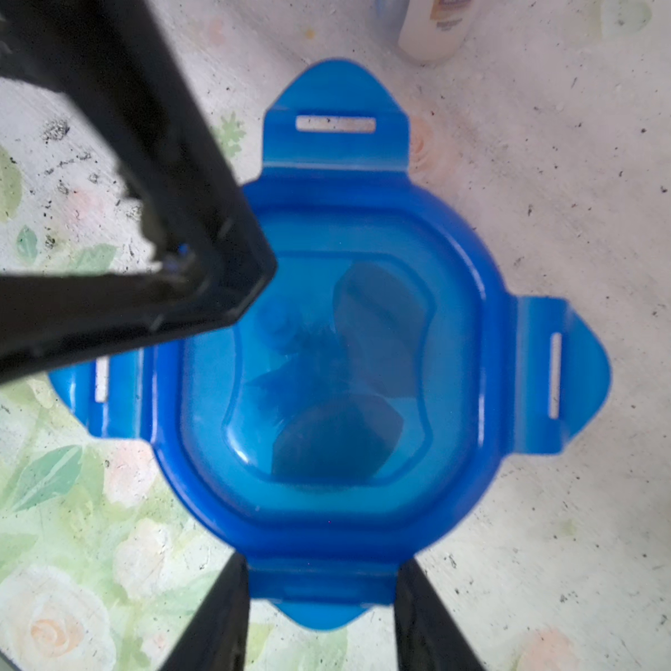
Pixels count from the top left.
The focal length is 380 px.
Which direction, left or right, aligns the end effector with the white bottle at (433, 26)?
The answer is right.
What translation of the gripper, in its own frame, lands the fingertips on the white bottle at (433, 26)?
It's 6.3 cm right, 14.6 cm up and 20.7 cm forward.
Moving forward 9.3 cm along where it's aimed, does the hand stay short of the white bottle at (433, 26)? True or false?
true
